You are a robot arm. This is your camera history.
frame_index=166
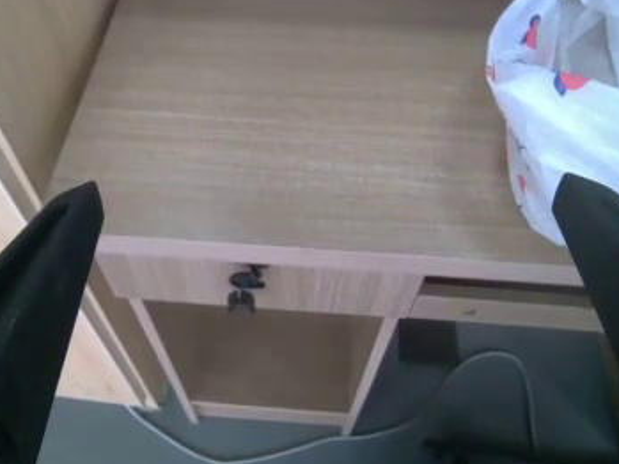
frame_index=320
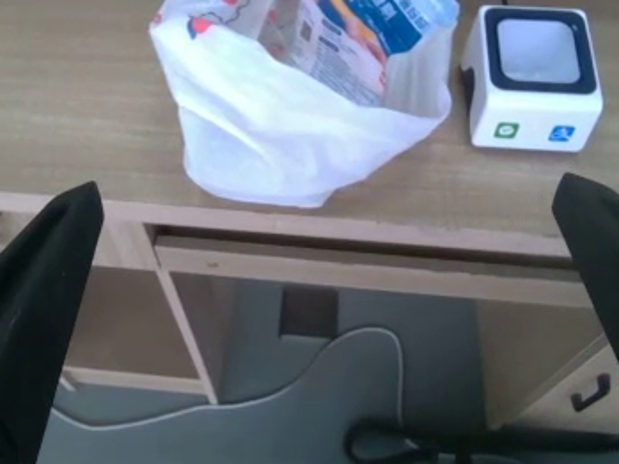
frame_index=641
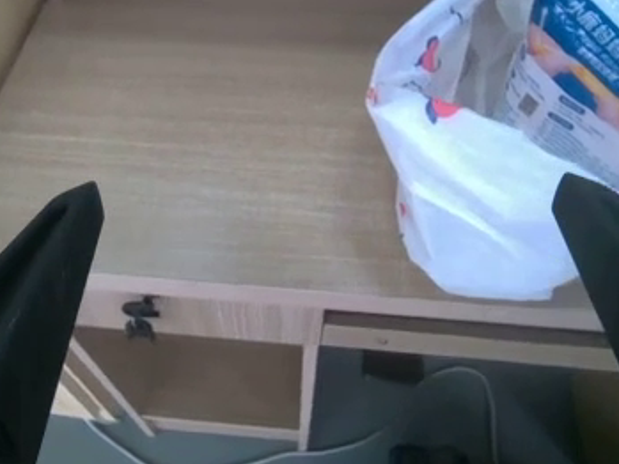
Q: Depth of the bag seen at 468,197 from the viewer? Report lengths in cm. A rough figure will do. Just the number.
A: 39
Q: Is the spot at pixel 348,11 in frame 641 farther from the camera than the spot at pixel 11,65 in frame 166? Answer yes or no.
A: Yes
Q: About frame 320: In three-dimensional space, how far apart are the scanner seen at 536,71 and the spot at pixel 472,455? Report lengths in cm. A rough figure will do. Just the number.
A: 79
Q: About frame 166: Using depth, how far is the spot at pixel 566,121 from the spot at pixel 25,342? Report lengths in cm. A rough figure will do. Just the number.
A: 39
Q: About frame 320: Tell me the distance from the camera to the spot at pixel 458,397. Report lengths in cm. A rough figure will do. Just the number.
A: 111
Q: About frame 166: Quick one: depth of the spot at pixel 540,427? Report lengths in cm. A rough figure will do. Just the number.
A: 110
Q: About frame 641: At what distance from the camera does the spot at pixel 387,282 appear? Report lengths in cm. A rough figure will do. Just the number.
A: 44
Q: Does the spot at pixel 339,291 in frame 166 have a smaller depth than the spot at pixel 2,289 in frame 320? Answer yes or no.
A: No
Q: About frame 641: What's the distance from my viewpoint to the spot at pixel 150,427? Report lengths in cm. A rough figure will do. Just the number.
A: 101
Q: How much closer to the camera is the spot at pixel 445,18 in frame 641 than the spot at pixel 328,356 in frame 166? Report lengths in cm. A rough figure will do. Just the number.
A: 55
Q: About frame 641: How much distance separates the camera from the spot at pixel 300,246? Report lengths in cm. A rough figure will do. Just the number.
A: 46
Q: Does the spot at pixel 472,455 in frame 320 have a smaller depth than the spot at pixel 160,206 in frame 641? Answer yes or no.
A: No
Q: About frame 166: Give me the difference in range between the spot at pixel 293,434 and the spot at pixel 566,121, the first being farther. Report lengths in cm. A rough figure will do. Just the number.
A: 66
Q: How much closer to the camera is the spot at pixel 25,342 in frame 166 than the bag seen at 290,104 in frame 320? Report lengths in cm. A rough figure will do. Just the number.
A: 32
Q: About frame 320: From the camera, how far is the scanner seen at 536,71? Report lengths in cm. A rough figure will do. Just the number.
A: 49
